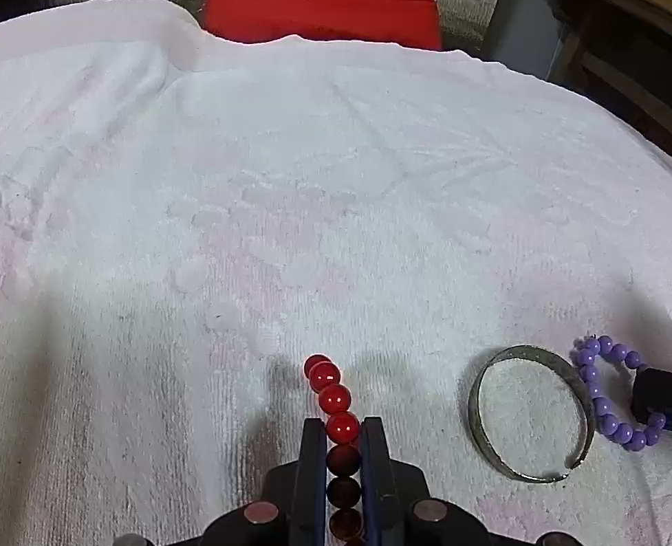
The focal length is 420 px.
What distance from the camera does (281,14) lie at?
567mm

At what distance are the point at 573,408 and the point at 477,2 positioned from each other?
93.5 centimetres

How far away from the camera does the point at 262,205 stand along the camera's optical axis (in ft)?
0.737

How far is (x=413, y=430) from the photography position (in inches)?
5.84

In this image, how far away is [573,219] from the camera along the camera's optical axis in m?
0.266

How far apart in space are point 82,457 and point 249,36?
619mm

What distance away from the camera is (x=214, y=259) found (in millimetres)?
194

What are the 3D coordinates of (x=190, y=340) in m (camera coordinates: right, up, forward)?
(-0.059, -0.026, 0.164)

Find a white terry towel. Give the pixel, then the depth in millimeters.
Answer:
(337, 181), 249 millimeters

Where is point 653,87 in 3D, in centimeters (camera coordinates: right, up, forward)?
(70.5, 44.4, 68.6)

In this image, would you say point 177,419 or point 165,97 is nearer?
point 177,419

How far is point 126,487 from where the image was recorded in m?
0.121

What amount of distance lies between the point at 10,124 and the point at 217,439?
39.7cm

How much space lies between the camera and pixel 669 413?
14.3cm

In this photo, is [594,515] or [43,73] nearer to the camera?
[594,515]

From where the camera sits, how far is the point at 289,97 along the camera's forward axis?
13.51 inches

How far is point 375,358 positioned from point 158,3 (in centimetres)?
54.5

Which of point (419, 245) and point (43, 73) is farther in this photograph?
point (43, 73)
